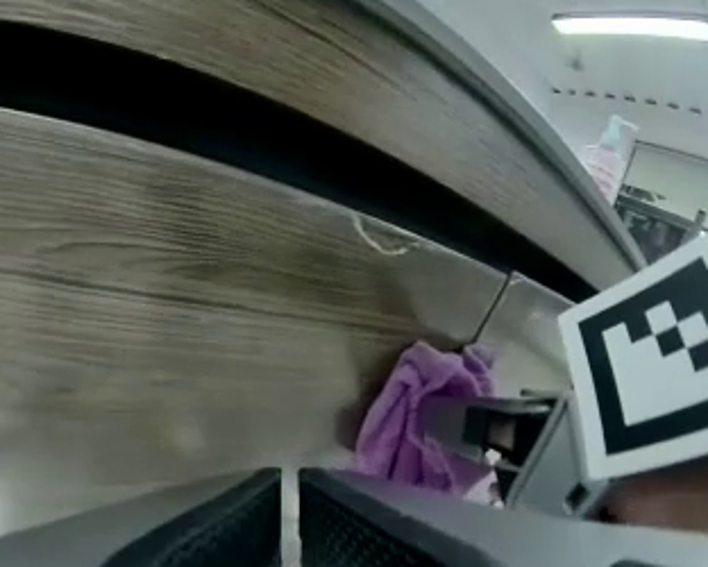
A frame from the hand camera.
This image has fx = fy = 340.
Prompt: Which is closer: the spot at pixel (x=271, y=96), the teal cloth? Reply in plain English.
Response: I don't see a teal cloth.

